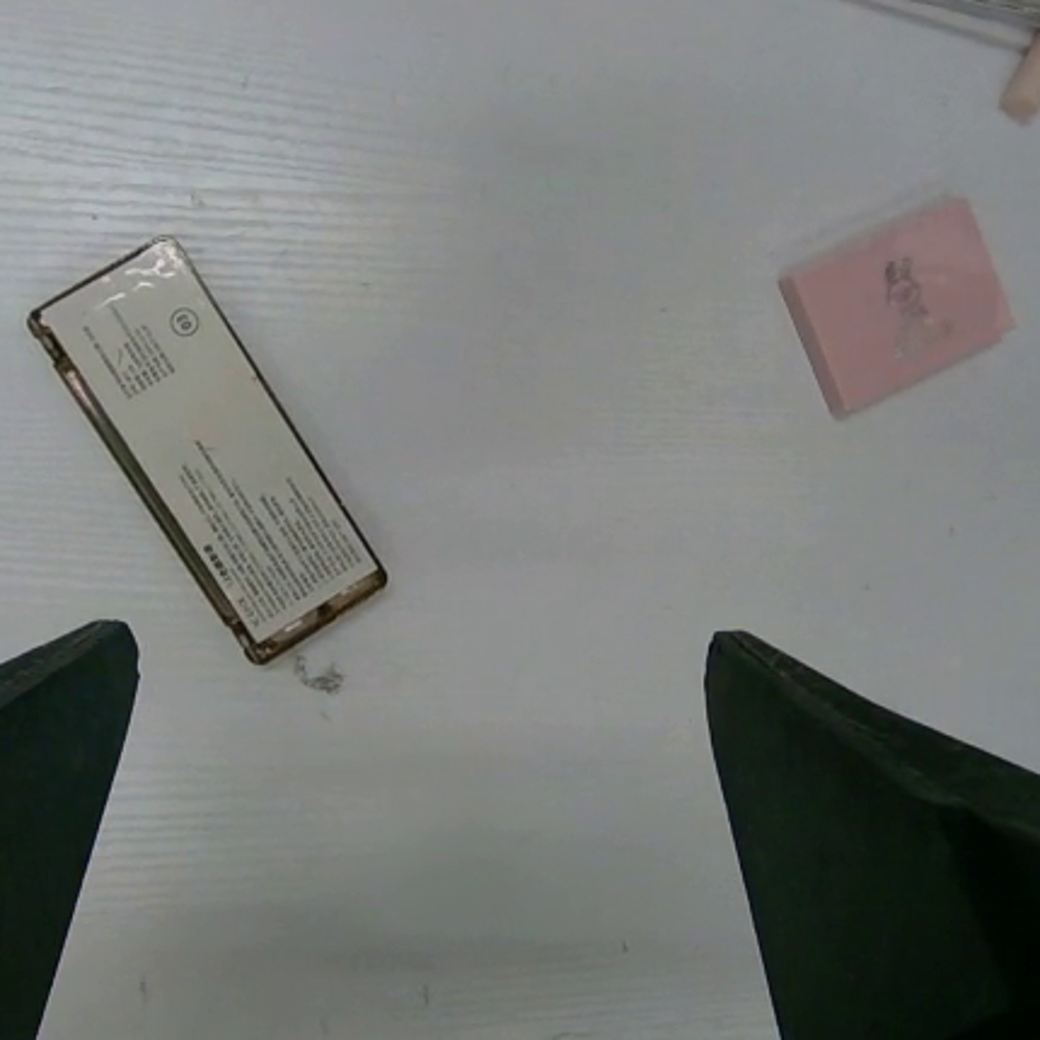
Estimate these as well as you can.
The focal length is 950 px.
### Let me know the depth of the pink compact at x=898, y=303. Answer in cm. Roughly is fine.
approx. 33 centimeters

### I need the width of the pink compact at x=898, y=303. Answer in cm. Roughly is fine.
approx. 5 centimeters

